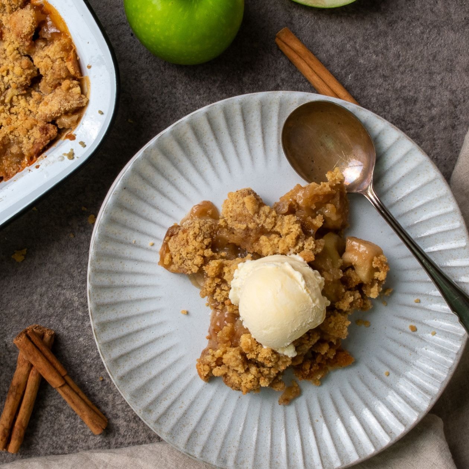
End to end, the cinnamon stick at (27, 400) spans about 8 centimeters.
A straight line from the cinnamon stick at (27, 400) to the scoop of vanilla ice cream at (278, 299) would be 19 centimeters long.
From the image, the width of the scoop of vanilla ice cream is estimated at 5 centimeters.
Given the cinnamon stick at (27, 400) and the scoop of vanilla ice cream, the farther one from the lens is the cinnamon stick.
